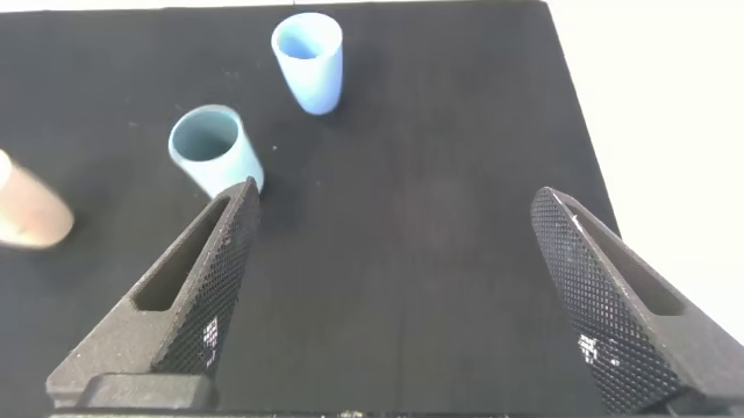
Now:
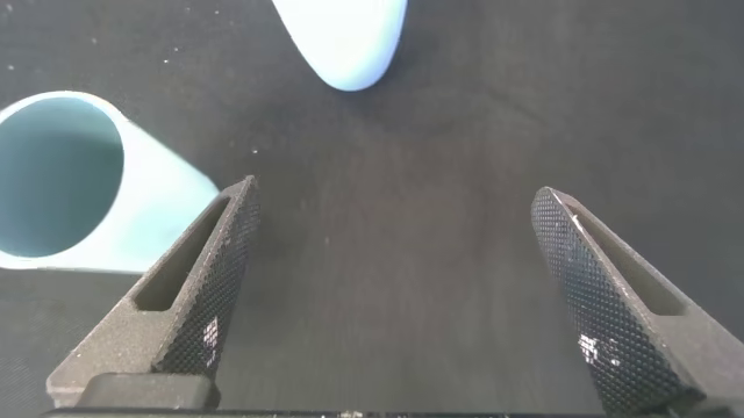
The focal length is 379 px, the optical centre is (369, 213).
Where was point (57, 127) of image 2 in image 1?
[202, 126]
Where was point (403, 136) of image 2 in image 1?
[355, 131]
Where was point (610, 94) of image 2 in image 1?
[455, 100]
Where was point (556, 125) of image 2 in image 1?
[430, 116]
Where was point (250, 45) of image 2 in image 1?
[269, 99]
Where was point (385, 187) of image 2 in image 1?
[349, 154]
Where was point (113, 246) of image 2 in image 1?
[236, 163]
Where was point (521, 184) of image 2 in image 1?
[417, 144]
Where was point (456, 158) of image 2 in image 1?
[383, 137]
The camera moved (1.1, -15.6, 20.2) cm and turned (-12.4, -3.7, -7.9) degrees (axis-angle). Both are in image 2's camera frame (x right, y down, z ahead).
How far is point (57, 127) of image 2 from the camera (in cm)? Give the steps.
In image 1: (202, 126)
Lens distortion: small
Without the rotation = (202, 126) rotated by (12.4, 3.7, 7.9) degrees = (238, 15)
Parallax in x = 238 - 57 = 181 px
Pixels from centre = 238 - 369 = -131 px
Depth = (focal length · move right - pixels from centre · move ahead) / parallax = (379 · 1.1 - (-131) · 20.2) / 181 = (416.9 - (-2646.2)) / 181 = 3063.1 / 181 = 16.9 cm
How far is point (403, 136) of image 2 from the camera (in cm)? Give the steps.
In image 1: (355, 131)
Lens distortion: small
Without the rotation = (355, 131) rotated by (12.4, 3.7, 7.9) degrees = (398, 40)
Parallax in y = 40 - 136 = -96 px
Pixels from centre = 40 - 213 = -173 px
Depth = (focal length · move down - pixels from centre · move ahead) / parallax = (379 · (-15.6) - (-173) · 20.2) / (-96) = (-5912.4 - (-3494.6)) / (-96) = -2417.8 / (-96) = 25.2 cm
